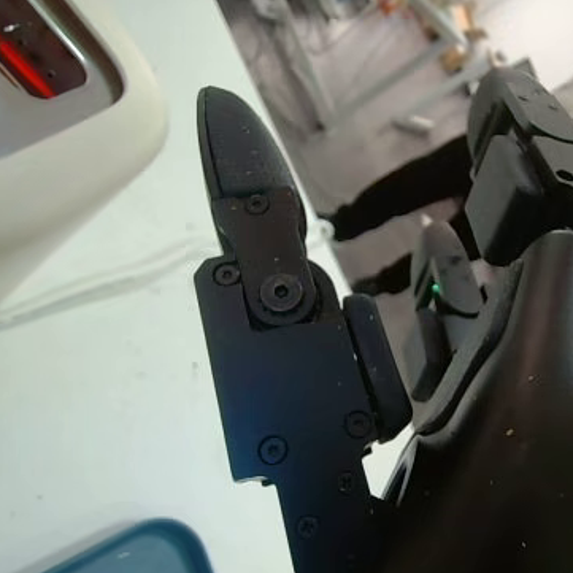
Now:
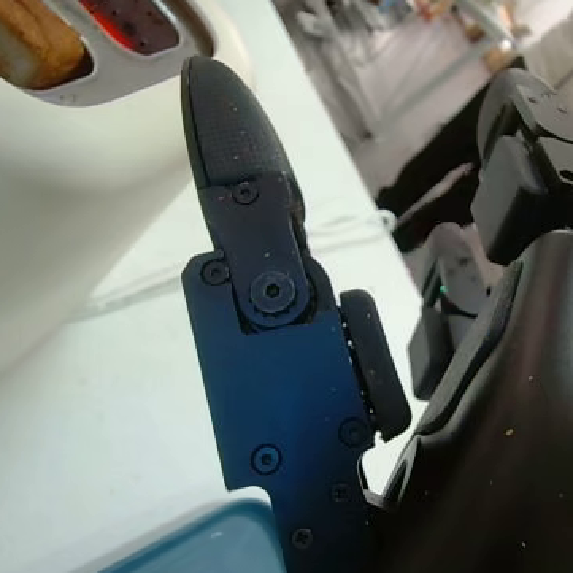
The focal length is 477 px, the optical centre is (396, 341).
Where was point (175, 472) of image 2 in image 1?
[82, 492]
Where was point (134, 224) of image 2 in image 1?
[34, 259]
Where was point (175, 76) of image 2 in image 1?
[79, 122]
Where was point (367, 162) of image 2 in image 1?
[317, 155]
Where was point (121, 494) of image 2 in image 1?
[22, 516]
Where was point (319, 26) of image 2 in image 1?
[273, 9]
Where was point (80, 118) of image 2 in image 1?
out of view
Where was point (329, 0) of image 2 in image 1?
out of view
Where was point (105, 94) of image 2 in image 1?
out of view
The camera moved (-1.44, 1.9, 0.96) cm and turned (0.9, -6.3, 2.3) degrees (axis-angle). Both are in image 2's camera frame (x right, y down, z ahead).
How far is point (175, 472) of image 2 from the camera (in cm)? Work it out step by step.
Match in image 1: (82, 492)
Lens distortion: small
With the camera's turn undone = (82, 492) rotated by (-0.9, 6.3, -2.3) degrees = (157, 501)
Parallax in y = 501 - 472 = 29 px
Pixels from centre = 501 - 341 = 160 px
Depth = (focal length × move down - pixels from centre × move ahead) / parallax = (477 × 1.9 - 160 × 0.96) / 29 = (906.3 - 153.6) / 29 = 752.7 / 29 = 26.0 cm
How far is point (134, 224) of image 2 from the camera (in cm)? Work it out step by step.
Match in image 1: (34, 259)
Lens distortion: small
With the camera's turn undone = (34, 259) rotated by (-0.9, 6.3, -2.3) degrees = (109, 285)
Parallax in y = 285 - 224 = 61 px
Pixels from centre = 285 - 341 = -56 px
Depth = (focal length × move down - pixels from centre × move ahead) / parallax = (477 × 1.9 - (-56) × 0.96) / 61 = (906.3 - (-53.76)) / 61 = 960.06 / 61 = 15.7 cm
